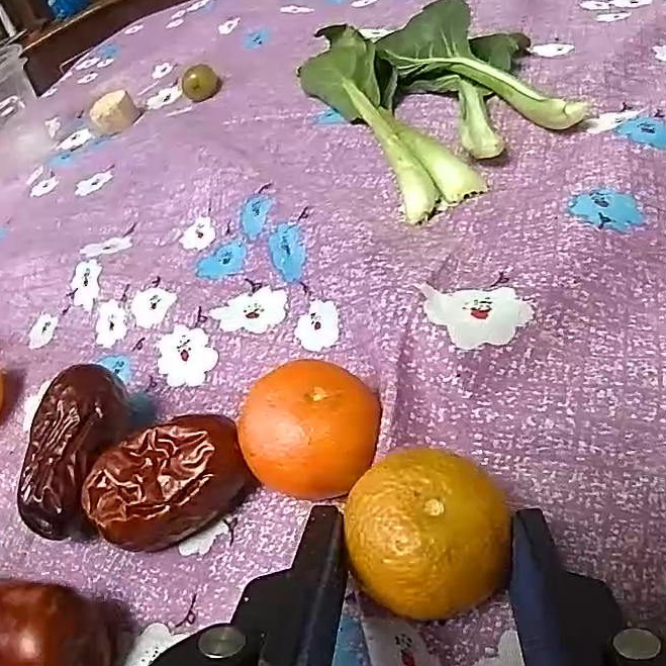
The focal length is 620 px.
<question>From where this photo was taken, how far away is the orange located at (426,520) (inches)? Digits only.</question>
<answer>4.3</answer>
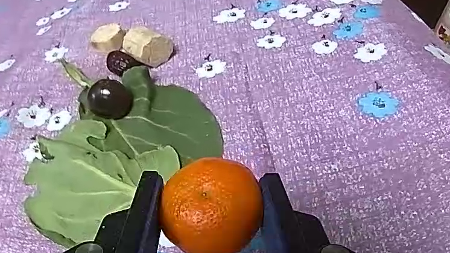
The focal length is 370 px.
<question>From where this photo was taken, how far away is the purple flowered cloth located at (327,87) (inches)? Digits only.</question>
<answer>8.7</answer>
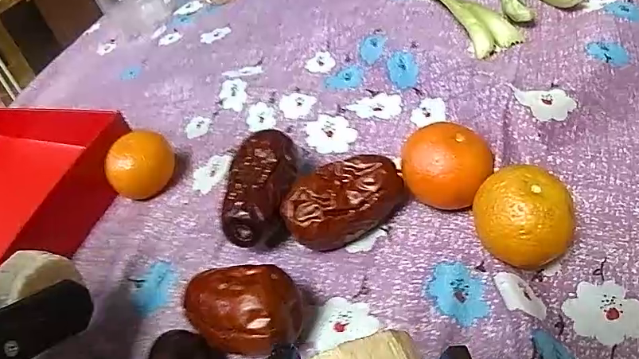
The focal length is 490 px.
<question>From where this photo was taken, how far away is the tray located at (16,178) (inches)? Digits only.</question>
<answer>11.3</answer>
